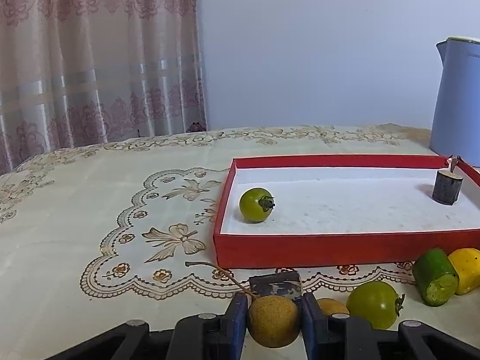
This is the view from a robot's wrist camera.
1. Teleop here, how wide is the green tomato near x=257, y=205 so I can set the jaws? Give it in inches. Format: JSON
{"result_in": 1.4}
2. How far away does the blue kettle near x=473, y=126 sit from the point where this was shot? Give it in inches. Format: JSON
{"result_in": 18.8}
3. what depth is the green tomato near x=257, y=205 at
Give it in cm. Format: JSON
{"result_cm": 31.7}
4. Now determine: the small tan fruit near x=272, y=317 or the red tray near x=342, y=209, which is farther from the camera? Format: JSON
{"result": "red tray"}
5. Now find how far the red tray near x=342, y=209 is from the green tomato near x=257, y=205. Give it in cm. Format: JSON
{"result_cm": 9.8}
